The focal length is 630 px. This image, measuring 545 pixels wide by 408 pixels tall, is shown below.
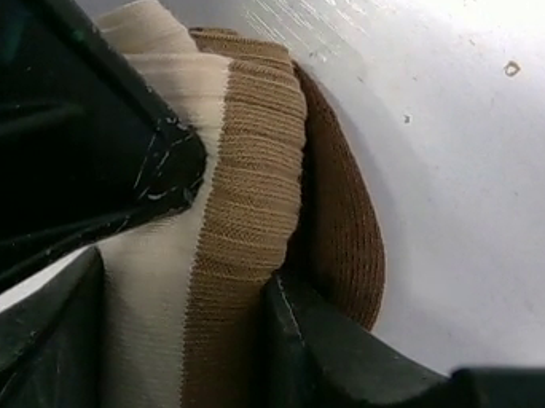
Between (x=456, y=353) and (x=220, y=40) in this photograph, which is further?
(x=456, y=353)

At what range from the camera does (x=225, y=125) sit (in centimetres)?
10.9

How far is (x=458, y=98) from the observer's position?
135 millimetres

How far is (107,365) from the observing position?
0.122m

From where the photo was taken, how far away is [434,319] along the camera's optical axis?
150mm

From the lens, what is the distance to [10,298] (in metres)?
0.168

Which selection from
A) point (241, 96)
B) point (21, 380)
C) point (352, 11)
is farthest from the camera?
point (352, 11)

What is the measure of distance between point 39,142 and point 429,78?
85 mm

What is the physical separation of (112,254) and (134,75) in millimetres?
42

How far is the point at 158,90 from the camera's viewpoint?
0.355 ft

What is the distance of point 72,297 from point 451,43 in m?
0.090

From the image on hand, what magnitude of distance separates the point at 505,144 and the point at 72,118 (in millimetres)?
91

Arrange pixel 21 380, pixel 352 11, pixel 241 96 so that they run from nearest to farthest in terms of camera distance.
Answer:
1. pixel 21 380
2. pixel 241 96
3. pixel 352 11

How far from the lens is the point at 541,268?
0.464 feet

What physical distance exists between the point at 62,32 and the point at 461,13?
8.5cm

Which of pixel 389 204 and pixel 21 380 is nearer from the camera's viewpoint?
pixel 21 380

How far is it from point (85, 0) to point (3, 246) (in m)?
0.082

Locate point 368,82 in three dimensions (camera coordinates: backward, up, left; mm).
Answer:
(-138, 27, -21)

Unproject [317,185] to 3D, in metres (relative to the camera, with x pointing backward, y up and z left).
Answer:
(-0.132, 0.004, -0.009)

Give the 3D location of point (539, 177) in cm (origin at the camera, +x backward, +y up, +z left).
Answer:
(-13.6, 0.6, -5.5)

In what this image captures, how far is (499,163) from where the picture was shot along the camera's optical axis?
13.7cm

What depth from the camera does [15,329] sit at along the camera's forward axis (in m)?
0.088

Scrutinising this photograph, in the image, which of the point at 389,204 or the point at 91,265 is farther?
the point at 389,204
